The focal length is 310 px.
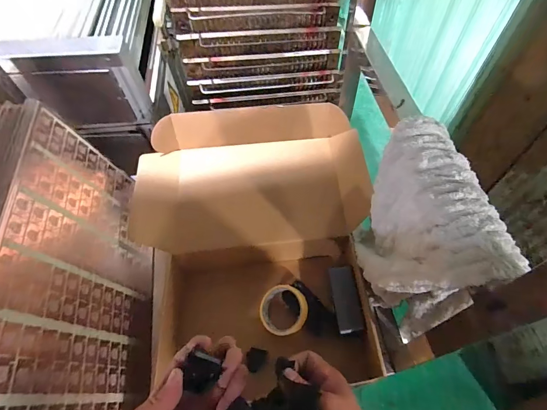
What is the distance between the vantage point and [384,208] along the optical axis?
464mm

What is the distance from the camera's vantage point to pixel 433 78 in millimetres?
1393

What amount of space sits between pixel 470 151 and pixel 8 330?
145.4 cm

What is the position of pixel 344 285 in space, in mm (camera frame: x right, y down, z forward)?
(142, 157, 593)

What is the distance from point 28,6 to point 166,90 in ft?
2.336

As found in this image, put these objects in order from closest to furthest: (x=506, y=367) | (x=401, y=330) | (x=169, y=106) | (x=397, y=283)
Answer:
(x=397, y=283)
(x=401, y=330)
(x=169, y=106)
(x=506, y=367)

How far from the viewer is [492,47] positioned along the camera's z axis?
40.09 inches

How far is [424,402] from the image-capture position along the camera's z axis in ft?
3.824

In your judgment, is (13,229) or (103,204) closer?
(13,229)

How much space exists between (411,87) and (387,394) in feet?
4.872

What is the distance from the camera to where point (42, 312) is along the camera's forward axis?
429 millimetres

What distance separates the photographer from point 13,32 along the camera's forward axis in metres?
1.248

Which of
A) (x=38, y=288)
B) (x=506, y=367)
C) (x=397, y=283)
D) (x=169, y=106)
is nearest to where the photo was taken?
(x=397, y=283)

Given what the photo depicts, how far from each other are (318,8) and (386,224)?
633mm

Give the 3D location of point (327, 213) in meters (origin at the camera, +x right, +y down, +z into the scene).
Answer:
(0.121, 0.019, 0.658)

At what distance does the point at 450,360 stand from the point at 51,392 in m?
1.388

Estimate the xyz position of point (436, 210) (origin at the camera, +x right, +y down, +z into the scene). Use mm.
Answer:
(179, 6, 320)

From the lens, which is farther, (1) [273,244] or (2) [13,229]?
(1) [273,244]

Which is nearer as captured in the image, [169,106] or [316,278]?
[316,278]

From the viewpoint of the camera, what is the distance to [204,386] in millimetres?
325

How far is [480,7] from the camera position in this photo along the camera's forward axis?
41.53 inches

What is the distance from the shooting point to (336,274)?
0.604 meters

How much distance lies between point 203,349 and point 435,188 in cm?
30.3
